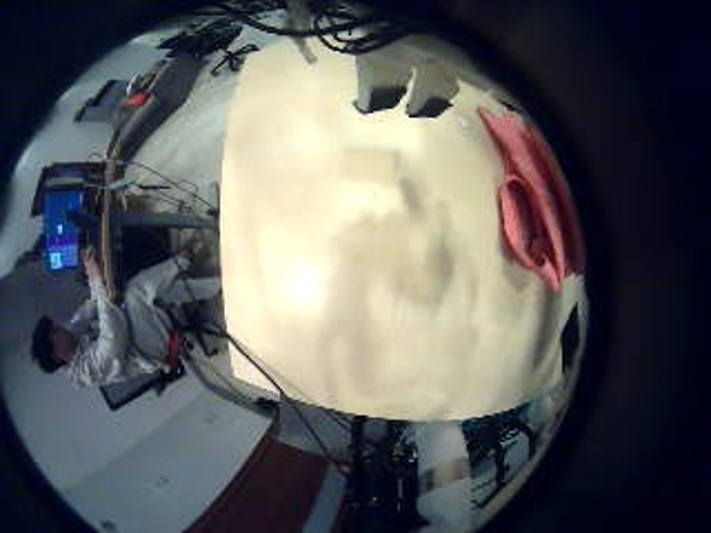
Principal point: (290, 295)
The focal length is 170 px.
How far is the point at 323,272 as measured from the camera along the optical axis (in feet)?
0.65

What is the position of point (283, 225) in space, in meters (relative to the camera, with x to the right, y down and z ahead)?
(-0.009, -0.089, 0.201)

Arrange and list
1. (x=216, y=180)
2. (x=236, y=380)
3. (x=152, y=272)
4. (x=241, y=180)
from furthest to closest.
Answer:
(x=236, y=380), (x=216, y=180), (x=152, y=272), (x=241, y=180)

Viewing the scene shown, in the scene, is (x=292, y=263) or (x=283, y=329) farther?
(x=283, y=329)

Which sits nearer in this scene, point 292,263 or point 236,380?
point 292,263

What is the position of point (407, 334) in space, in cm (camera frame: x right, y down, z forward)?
(14.2, 4.7, 17.3)

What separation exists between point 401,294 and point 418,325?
4.6 cm

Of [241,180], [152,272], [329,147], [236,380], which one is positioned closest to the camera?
[329,147]

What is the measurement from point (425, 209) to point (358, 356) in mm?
195

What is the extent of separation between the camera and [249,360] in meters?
0.28

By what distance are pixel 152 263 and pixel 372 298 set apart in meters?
1.71

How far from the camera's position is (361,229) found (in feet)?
0.55

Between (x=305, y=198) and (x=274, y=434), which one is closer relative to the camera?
(x=305, y=198)

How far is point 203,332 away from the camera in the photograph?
1.39 m

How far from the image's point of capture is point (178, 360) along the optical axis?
1049mm

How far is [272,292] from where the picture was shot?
23.1 cm

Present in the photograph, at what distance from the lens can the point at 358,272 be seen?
0.18 meters

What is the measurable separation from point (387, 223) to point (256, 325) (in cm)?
22.7

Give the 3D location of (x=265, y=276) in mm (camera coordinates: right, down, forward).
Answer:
(-35, -27, 229)

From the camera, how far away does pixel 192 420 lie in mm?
1199

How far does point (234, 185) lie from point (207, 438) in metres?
1.77

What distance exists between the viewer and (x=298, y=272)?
0.686 ft

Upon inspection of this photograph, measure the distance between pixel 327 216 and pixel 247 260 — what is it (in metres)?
0.13
